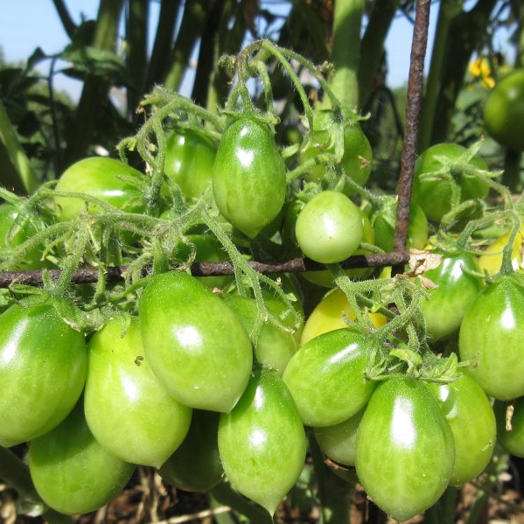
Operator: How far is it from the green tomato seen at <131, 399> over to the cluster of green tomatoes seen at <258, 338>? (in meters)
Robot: Approximately 0.043 m
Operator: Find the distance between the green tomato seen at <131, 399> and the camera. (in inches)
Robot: Approximately 8.5 in
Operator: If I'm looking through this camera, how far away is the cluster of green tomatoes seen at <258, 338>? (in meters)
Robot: Approximately 0.233 m
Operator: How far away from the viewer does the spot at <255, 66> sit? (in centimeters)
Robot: Approximately 23.7 cm
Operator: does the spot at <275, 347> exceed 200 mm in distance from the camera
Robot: Yes
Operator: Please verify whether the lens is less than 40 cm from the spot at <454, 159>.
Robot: Yes
